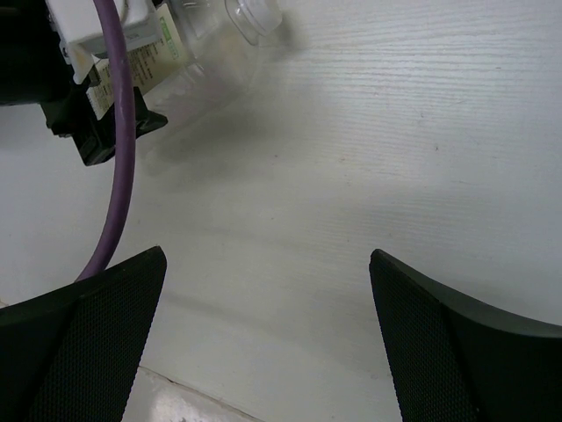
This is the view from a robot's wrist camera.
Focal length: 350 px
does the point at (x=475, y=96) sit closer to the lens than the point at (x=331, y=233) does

yes

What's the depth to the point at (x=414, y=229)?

approx. 29 cm

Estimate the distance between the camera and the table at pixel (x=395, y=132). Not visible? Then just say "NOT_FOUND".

approx. 29 cm

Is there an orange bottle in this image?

no

